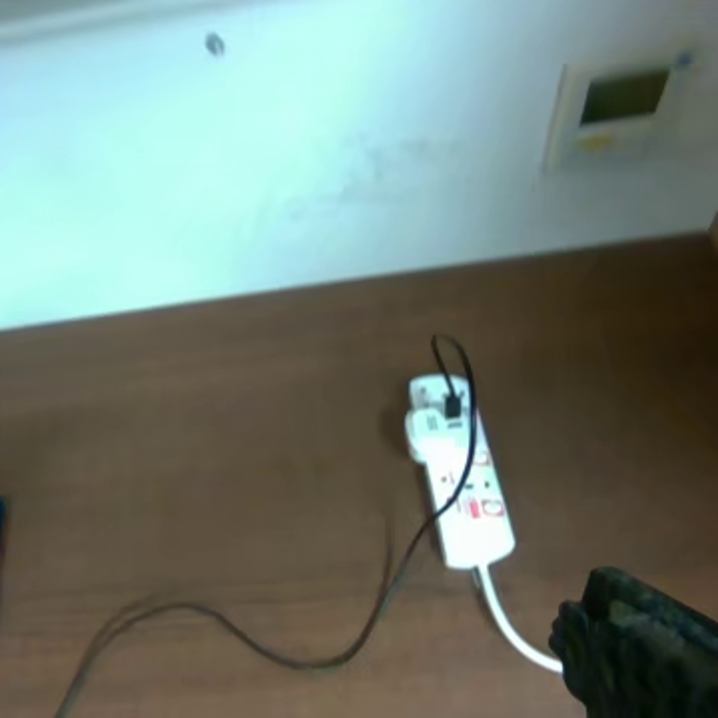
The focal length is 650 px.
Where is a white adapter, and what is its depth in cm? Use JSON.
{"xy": [475, 537], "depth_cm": 59.8}
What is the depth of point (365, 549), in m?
0.629
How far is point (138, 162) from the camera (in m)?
0.701
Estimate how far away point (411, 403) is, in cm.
70.6
